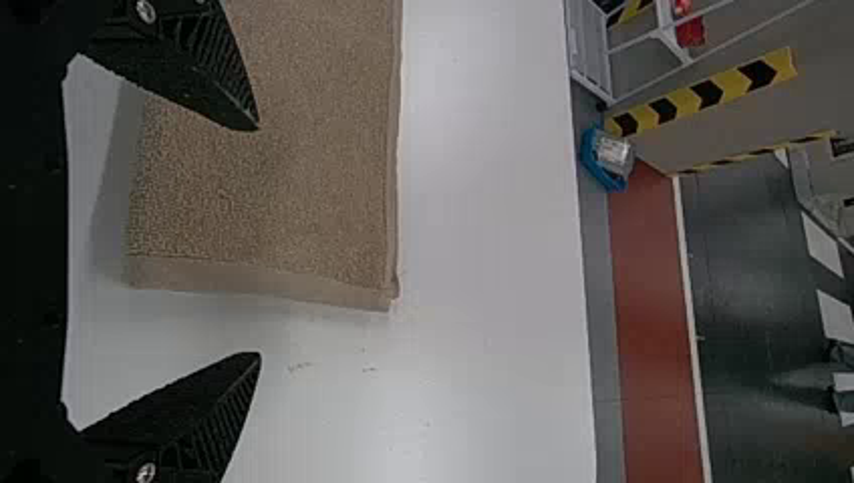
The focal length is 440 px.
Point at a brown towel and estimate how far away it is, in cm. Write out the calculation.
Pixel: (264, 206)
Edges: (141, 150), (394, 155)
Size in the image = √((394 − 141)² + (155 − 150)²) = 253 px
True size ≈ 16.1 cm
Distance from the camera = focal length × true size / size in the image = 440 × 16.1 / 253 = 28.0 cm
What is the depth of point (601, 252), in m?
2.103
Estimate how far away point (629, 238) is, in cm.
231.2
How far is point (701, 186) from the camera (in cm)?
319.4
